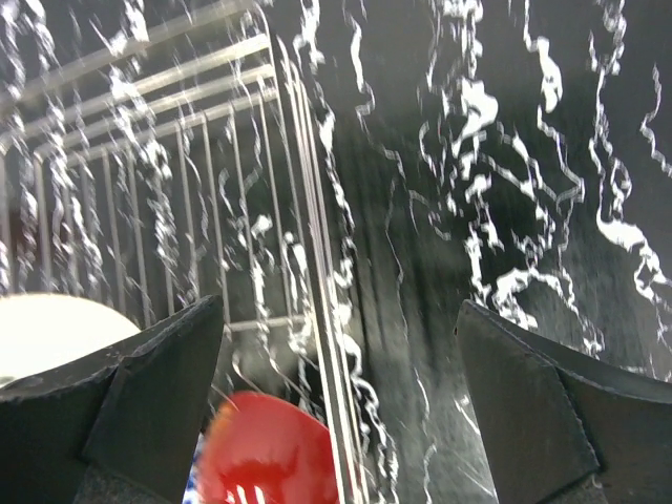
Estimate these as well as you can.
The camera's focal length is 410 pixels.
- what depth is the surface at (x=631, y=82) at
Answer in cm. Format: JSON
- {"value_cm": 28.5}
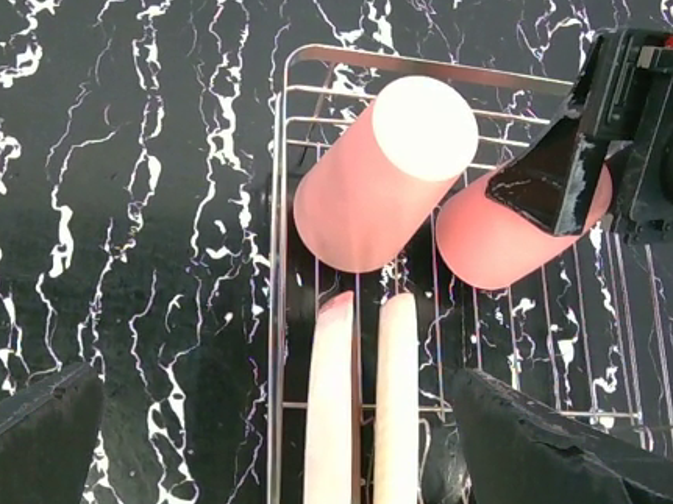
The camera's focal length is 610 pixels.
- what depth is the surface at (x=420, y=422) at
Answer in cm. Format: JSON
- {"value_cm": 43.6}
